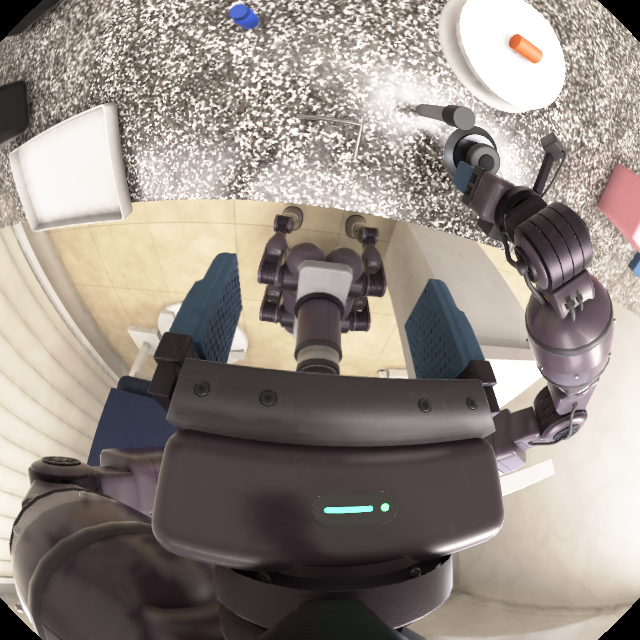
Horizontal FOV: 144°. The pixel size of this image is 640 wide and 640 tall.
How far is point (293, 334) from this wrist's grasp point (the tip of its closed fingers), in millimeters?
997

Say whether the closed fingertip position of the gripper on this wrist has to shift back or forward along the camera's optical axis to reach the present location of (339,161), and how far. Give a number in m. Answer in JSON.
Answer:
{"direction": "forward", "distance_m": 0.193}

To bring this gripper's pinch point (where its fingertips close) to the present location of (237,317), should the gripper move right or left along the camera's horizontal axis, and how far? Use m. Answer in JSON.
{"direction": "left", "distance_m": 0.049}

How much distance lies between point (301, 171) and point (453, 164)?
0.235 m

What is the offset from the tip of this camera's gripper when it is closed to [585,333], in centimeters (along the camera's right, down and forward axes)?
(25.7, 2.8, 2.4)

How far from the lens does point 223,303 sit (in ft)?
0.333

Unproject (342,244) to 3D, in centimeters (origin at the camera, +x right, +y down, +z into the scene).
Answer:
(13.1, -44.0, 144.0)

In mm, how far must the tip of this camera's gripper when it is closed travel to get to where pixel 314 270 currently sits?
737

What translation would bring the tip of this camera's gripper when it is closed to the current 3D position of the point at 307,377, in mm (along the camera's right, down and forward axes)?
(-9, 30, -63)

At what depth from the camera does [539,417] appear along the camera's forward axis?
31.4cm

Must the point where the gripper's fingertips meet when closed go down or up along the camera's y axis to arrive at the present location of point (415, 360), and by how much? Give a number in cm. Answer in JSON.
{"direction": "down", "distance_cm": 3.5}

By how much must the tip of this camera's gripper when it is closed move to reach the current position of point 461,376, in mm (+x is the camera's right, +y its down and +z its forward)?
(51, 37, -41)

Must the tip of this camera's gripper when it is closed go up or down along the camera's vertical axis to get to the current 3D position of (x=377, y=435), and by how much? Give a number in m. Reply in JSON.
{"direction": "down", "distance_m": 0.043}

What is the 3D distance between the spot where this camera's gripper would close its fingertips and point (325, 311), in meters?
0.757

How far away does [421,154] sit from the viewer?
30.4 cm

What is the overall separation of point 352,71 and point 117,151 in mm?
381

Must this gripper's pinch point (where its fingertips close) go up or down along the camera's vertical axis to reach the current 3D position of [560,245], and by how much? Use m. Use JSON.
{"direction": "up", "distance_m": 0.048}

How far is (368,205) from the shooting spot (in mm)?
376

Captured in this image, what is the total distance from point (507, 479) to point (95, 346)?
3440 mm

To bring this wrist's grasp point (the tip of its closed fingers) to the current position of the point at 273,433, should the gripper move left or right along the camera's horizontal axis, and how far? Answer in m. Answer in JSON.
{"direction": "left", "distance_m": 0.017}
